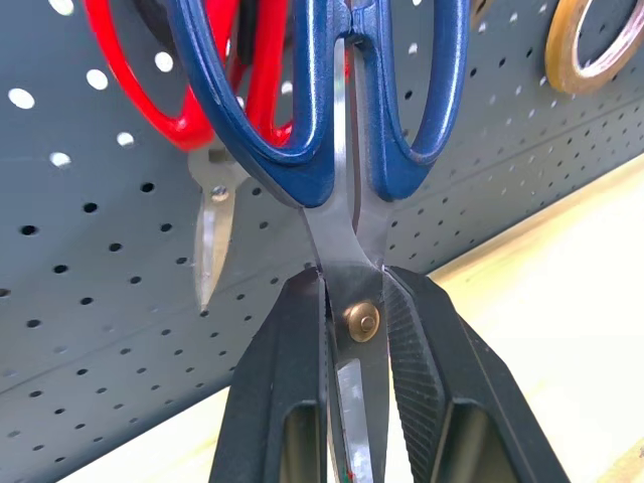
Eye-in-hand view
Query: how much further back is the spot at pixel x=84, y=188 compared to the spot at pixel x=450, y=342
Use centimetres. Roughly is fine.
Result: 9
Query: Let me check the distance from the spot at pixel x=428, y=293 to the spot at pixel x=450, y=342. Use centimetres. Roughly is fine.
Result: 2
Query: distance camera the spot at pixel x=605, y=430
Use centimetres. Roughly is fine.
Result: 24
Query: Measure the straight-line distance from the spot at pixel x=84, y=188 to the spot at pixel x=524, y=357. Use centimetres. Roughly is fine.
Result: 29
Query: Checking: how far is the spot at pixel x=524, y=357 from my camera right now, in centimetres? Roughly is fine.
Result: 28
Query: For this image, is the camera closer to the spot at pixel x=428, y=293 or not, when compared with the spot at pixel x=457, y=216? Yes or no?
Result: yes
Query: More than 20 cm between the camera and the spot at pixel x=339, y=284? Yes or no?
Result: no
